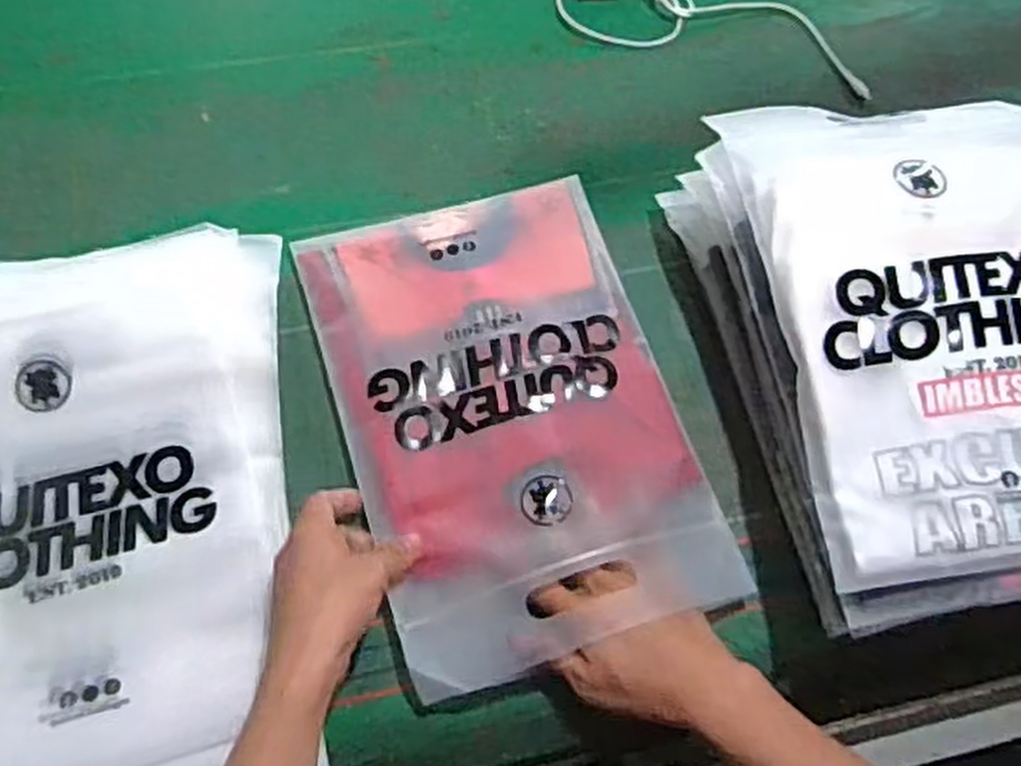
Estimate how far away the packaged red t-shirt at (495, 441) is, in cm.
63.9
